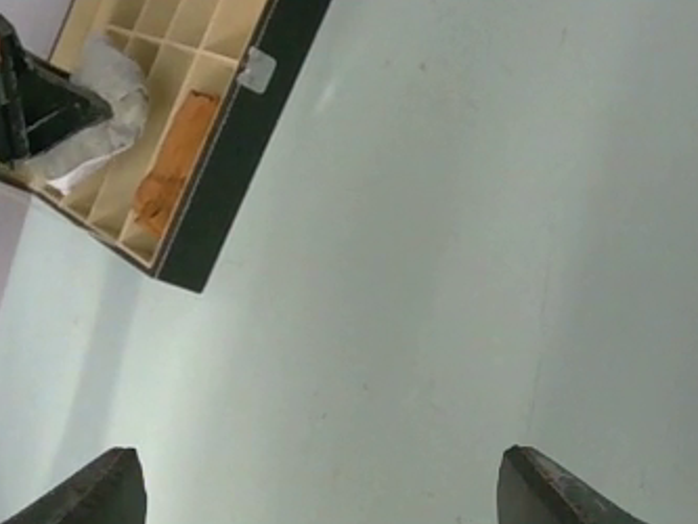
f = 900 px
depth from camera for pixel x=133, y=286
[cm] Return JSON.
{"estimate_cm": 77.6}
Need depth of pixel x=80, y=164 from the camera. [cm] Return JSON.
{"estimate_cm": 69.3}
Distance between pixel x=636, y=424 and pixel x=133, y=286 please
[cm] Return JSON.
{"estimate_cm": 47.8}
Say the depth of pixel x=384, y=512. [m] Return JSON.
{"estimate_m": 0.516}
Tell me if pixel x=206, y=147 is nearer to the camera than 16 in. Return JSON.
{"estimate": false}
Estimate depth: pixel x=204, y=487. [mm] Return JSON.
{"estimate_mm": 634}
